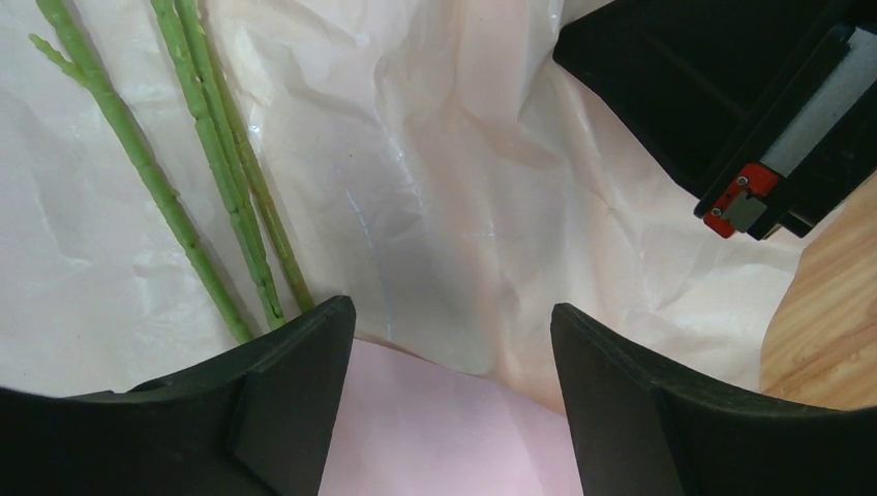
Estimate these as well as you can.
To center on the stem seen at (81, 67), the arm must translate left.
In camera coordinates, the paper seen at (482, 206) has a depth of 16.4 centimeters.
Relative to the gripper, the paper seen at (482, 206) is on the right.
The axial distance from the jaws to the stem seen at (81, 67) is 3.7 centimeters.
